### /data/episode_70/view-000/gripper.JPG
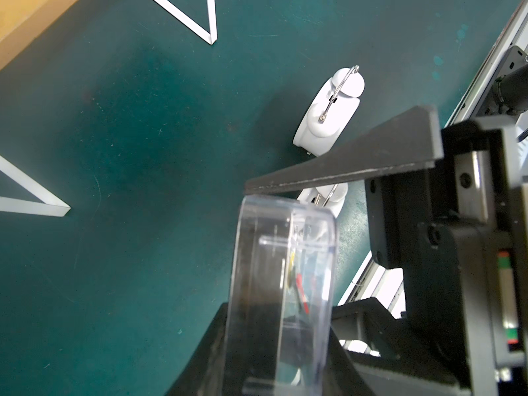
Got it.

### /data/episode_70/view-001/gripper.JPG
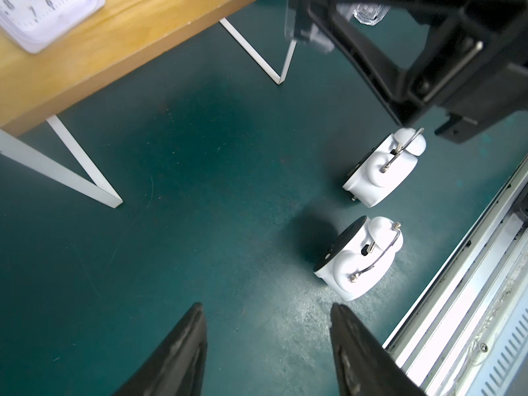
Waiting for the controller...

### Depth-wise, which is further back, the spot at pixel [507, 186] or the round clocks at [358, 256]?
spot at pixel [507, 186]

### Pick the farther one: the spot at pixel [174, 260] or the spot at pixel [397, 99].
spot at pixel [174, 260]

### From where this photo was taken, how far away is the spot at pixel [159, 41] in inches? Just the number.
6.1

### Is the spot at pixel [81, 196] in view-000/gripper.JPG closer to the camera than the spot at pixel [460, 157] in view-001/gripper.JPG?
Yes.

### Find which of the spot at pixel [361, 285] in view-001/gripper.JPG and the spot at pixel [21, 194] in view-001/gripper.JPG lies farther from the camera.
spot at pixel [21, 194] in view-001/gripper.JPG

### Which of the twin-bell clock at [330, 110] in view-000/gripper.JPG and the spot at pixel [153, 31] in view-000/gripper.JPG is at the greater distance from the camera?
spot at pixel [153, 31] in view-000/gripper.JPG

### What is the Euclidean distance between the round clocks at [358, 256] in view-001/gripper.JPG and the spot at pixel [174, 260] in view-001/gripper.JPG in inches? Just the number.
8.3

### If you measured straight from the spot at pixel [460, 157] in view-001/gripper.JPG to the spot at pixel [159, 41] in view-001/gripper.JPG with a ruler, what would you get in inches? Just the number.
18.0

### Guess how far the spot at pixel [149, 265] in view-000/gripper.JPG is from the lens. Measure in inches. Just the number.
11.0

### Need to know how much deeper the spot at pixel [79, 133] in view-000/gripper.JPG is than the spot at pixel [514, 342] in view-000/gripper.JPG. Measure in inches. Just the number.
8.3

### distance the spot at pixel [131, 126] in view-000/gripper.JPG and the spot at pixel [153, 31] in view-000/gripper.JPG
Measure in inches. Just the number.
5.3

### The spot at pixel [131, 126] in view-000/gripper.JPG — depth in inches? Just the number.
11.6

